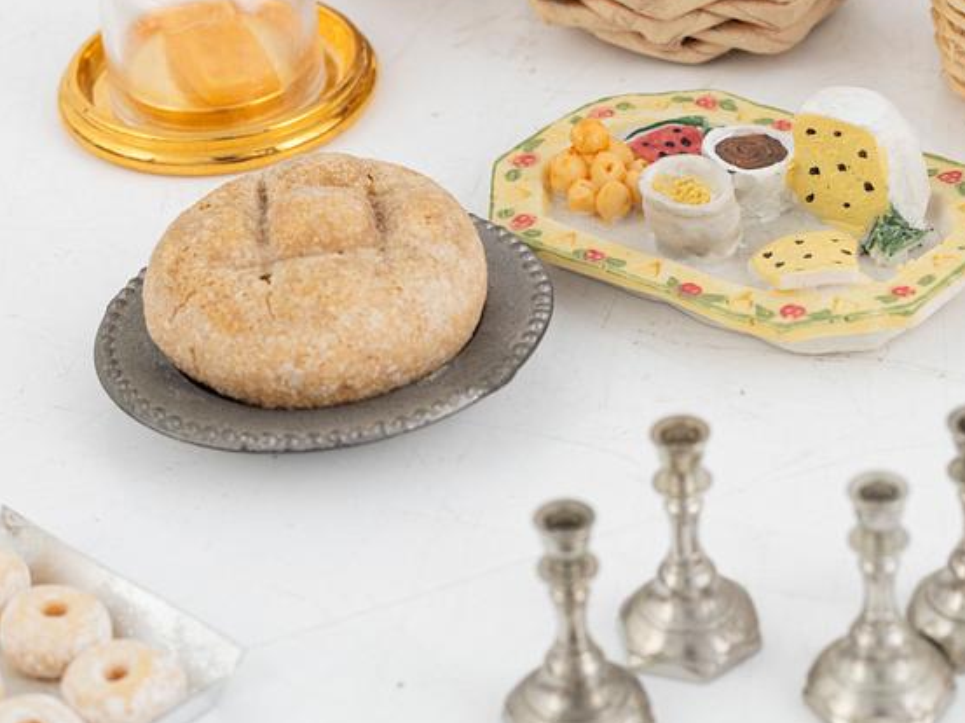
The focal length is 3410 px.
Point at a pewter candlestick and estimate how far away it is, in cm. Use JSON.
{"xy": [688, 578], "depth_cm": 22.4}
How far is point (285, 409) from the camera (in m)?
0.238
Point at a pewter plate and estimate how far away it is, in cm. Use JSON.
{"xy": [348, 420], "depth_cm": 23.6}
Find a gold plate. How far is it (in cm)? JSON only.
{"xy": [231, 142], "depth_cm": 27.4}
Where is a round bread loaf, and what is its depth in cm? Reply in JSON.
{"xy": [314, 283], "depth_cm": 23.8}
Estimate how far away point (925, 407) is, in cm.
24.5
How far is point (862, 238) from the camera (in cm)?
25.4
